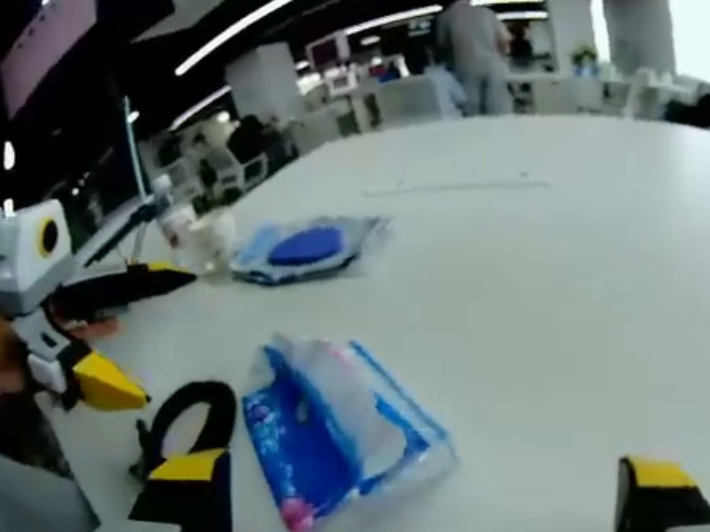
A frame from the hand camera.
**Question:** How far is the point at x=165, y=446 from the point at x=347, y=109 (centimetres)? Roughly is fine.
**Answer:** I get 382 centimetres.

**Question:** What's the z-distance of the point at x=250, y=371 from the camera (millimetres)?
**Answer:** 279 millimetres.

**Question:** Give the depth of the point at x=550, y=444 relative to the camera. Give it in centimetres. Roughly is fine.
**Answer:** Approximately 14 centimetres.

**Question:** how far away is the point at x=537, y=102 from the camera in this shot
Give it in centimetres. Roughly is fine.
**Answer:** Depth: 240 centimetres.

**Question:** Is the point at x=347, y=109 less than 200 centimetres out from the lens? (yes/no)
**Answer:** no

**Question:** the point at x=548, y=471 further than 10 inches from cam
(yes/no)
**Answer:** no

